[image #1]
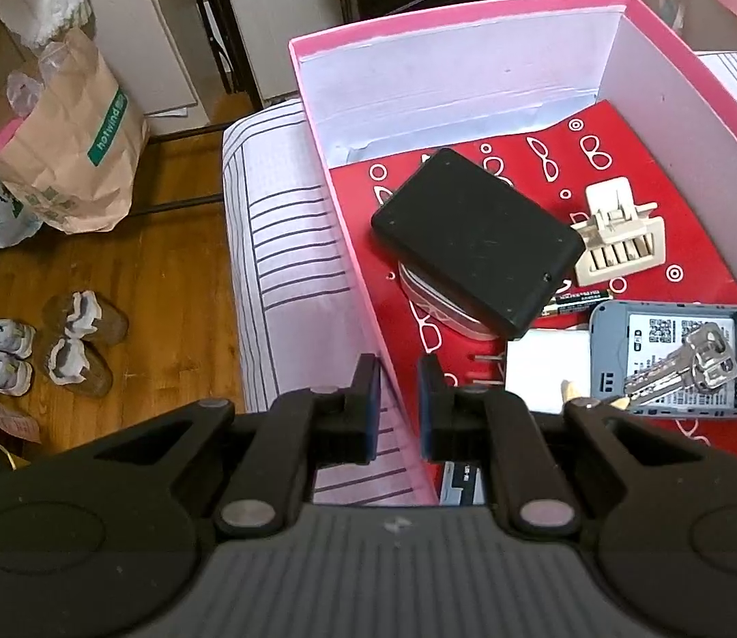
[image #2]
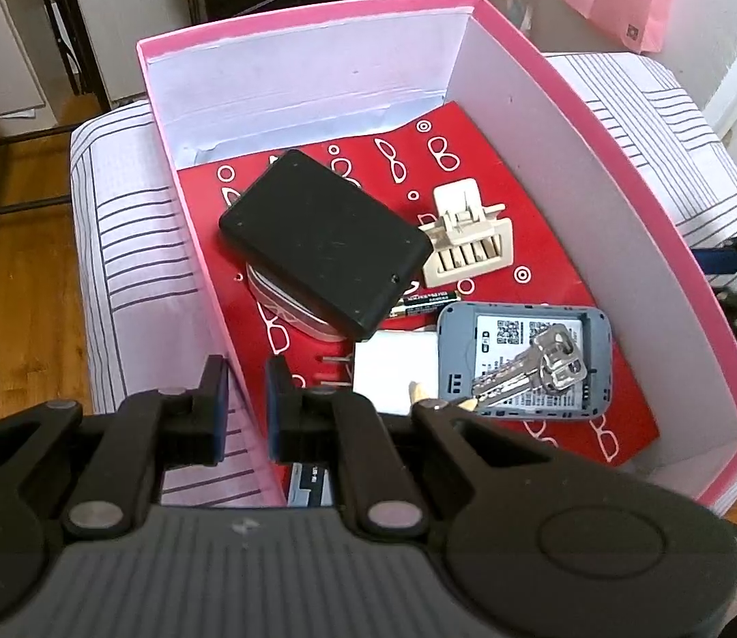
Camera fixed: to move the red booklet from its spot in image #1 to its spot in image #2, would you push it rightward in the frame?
No.
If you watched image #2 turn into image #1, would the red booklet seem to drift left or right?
Right.
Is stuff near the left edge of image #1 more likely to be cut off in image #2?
Yes.
